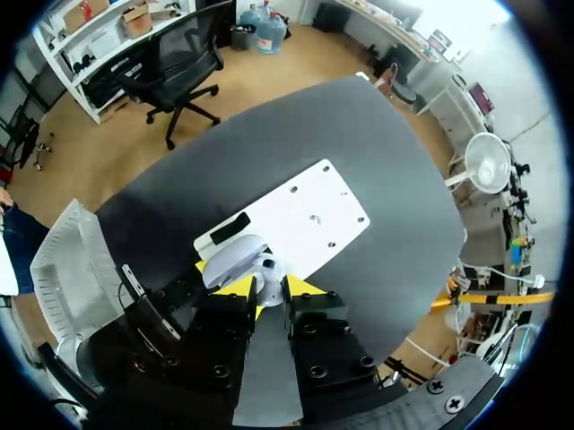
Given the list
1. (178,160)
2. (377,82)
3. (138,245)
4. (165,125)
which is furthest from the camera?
(377,82)

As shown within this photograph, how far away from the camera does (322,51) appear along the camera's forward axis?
155.8cm

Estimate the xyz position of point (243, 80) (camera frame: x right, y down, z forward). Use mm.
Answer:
(-274, -1073, 1299)

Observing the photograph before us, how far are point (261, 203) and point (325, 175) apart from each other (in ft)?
0.447

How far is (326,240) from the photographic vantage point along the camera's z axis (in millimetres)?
330

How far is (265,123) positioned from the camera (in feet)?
1.222

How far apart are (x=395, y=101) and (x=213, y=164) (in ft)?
7.150

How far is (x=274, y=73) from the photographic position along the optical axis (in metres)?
1.358

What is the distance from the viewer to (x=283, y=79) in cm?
135.2

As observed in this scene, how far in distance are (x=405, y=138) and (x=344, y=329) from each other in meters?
0.574

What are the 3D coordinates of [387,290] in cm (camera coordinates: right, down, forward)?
(24.0, 17.7, 33.2)

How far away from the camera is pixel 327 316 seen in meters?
0.074

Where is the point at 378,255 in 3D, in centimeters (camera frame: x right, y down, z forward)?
(21.2, 9.7, 34.5)

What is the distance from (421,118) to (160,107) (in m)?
2.606

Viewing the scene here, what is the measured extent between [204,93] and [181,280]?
1545 mm

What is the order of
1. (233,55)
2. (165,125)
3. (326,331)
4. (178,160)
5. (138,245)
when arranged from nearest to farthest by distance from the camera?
(326,331) < (138,245) < (178,160) < (165,125) < (233,55)

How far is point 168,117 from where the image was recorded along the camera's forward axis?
114.9cm

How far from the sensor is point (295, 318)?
0.074 m

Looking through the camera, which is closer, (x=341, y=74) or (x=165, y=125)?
(x=165, y=125)

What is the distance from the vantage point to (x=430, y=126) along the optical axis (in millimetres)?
1622

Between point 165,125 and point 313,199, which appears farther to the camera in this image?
point 165,125

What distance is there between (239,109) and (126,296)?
4.336ft

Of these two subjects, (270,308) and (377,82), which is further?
(377,82)
